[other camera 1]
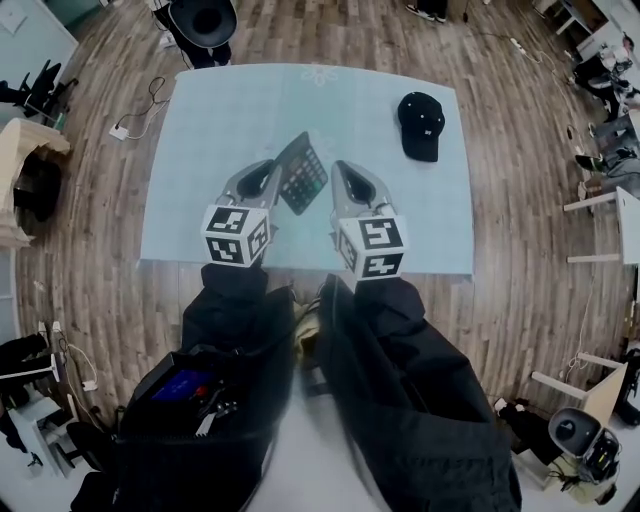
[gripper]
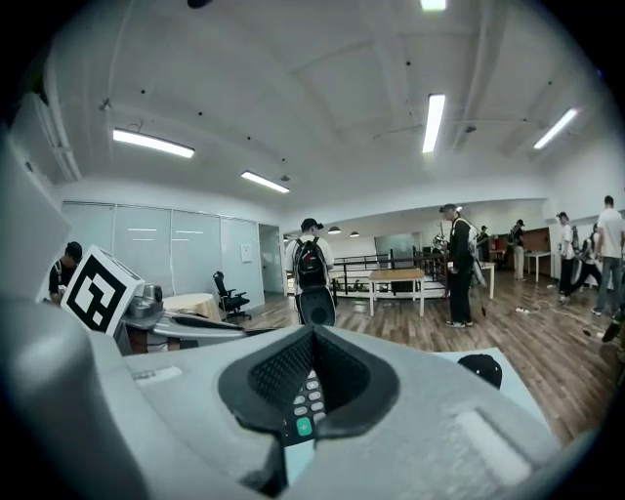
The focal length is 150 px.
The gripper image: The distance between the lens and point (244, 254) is 11.6 ft.
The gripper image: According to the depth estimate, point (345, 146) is 9.6 ft from the camera.
